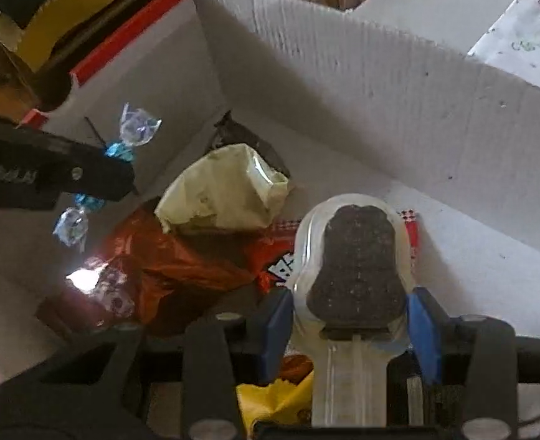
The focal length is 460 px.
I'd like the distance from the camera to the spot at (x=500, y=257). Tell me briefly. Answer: 23.7 cm, roughly.
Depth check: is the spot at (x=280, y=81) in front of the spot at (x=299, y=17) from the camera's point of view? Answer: No
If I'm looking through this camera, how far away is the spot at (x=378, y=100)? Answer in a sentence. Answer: It's 23.2 cm away.
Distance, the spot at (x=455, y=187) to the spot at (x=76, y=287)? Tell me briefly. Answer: roughly 20.6 cm
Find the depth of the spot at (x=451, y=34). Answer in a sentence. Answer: It's about 33.6 cm away.
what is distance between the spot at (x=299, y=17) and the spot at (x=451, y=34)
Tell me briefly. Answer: 17.8 cm or so.
